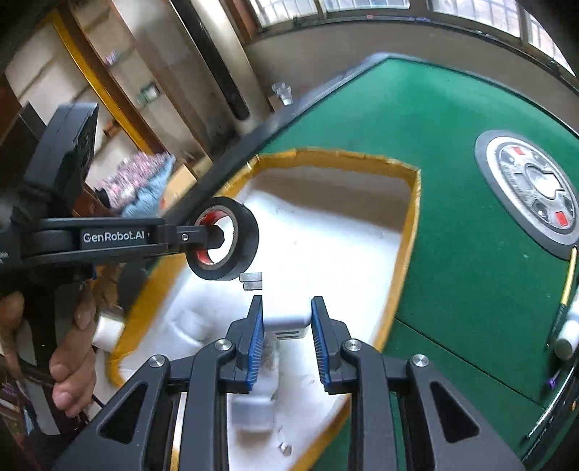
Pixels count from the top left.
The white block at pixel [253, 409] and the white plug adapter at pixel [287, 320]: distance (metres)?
0.074 metres
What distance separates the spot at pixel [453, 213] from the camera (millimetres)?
173 millimetres
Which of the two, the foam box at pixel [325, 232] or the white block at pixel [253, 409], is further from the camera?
The foam box
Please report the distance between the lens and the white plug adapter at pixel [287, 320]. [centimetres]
10.5 centimetres
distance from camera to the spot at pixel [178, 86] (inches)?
49.4 inches
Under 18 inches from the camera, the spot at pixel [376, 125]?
Yes
